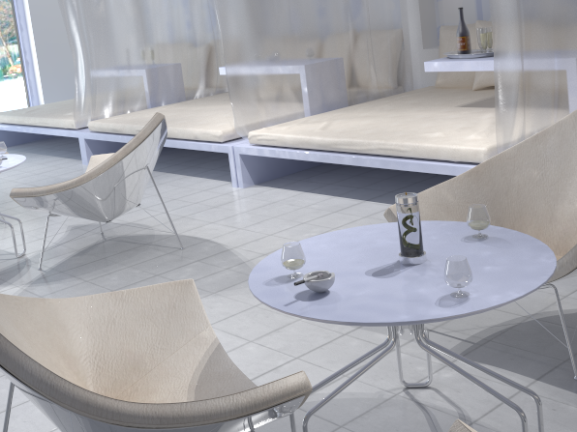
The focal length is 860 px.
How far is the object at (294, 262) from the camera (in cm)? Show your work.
Opposite edges: (289, 241), (297, 279)
Real span: about 10.5 cm
Apparent span = sqrt((297 - 289)^2 + (279 - 241)^2) = 39 px
Distance from the camera = focal length * real span / apparent span = 860 * 10.5 / 39 = 231.5 cm
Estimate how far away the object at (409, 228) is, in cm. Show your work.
Opposite edges: (408, 192), (413, 264)
Real span: about 19.9 cm
Apparent span = sqrt((413 - 408)^2 + (264 - 192)^2) = 72 px
Distance from the camera = focal length * real span / apparent span = 860 * 19.9 / 72 = 237.7 cm
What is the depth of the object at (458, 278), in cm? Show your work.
Opposite edges: (458, 255), (458, 297)
Real span: about 10.1 cm
Apparent span = 297 - 255 = 42 px
Distance from the camera = focal length * real span / apparent span = 860 * 10.1 / 42 = 206.8 cm
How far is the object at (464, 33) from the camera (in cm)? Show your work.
Opposite edges: (461, 6), (461, 54)
Real span: about 30.5 cm
Apparent span = 54 - 6 = 48 px
Distance from the camera = focal length * real span / apparent span = 860 * 30.5 / 48 = 546.5 cm
